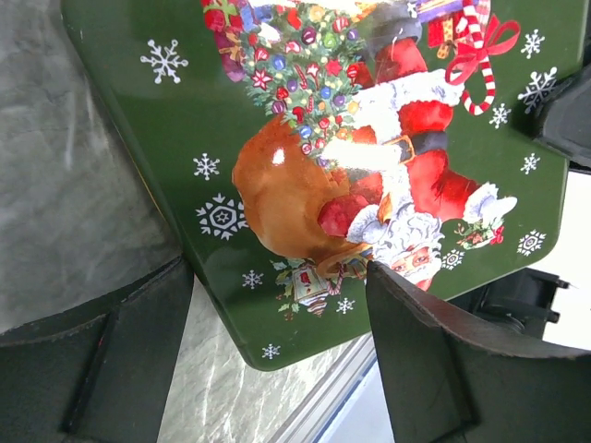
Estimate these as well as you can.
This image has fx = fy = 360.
[request] Which one is less deep in the scene, the spot at column 302, row 403 or the spot at column 66, row 62?
[reply] The spot at column 66, row 62 is closest.
[request] How far does the spot at column 287, row 289 lie from the point of view of this shot?
[reply] It's roughly 15.3 centimeters from the lens.
[request] Compute the depth of the spot at column 391, row 71 in camera coordinates.
[reply] I'd say 12.1 centimeters.
[request] How far from the camera would you say the spot at column 161, row 71 is?
[reply] 10.4 centimeters, roughly.
